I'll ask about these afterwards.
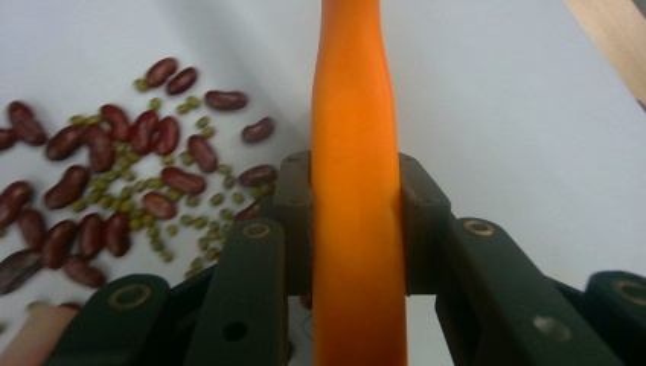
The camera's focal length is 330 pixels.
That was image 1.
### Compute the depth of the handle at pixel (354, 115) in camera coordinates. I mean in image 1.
It's about 3.1 in away.

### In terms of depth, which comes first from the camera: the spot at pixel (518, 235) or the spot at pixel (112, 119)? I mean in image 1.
Closer: the spot at pixel (112, 119)

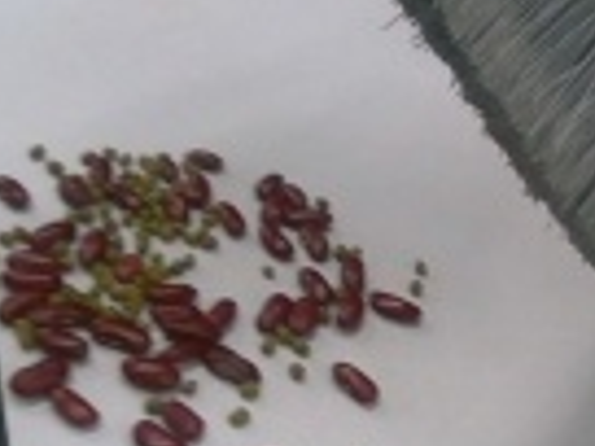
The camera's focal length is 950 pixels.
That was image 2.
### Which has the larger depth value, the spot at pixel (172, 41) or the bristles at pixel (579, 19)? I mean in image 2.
The spot at pixel (172, 41) lies farther out.

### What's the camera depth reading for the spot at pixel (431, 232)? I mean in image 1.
3.0 in, roughly.

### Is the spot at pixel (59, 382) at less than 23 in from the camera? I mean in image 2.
yes

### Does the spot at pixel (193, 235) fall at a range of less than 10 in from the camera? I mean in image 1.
yes

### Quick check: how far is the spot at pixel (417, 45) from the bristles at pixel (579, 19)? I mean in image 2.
approx 11.9 in

